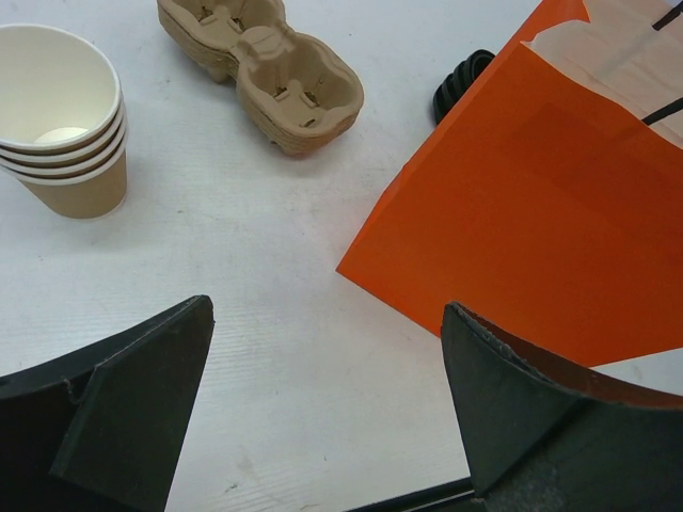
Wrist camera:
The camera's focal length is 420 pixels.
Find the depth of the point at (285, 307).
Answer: That's 37.7 cm.
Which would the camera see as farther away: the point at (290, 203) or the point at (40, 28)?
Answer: The point at (290, 203), by depth.
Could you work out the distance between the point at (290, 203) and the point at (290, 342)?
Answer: Roughly 13.7 cm.
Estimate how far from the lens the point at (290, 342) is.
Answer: Roughly 36.9 cm.
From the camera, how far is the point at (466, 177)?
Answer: Maybe 23.1 cm.
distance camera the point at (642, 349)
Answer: Around 27.3 cm.
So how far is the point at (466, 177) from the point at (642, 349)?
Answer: I'd say 17.1 cm.
